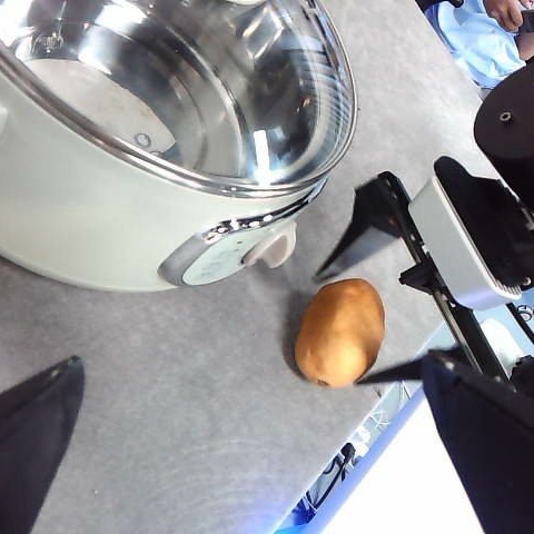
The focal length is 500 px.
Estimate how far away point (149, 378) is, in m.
0.317
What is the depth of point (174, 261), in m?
0.266
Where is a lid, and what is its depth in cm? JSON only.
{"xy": [225, 97], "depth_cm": 38.2}
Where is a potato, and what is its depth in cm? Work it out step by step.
Location: (340, 334)
Endpoints: (324, 384), (359, 279)
Apparent size = √((359 - 324)² + (384 - 279)²) = 111 px
Physical size ≈ 8.5 cm
Depth = focal length × physical size / apparent size = 500 × 8.5 / 111 = 38.3 cm
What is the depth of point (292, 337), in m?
0.400
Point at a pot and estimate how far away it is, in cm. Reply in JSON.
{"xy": [165, 167], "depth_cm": 20.8}
